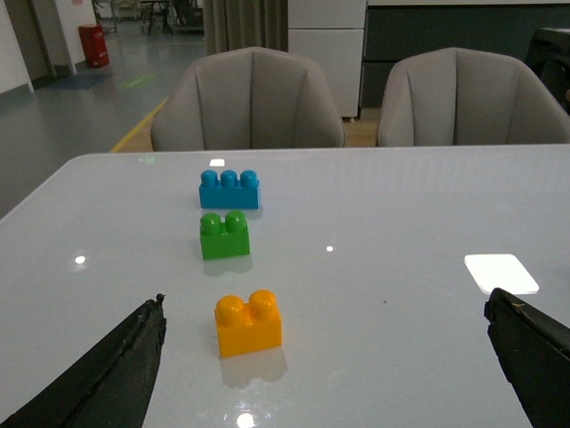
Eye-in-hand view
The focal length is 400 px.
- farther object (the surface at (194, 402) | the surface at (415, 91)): The surface at (415, 91).
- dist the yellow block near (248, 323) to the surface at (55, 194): 533 millimetres.
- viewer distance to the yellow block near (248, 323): 383 millimetres.
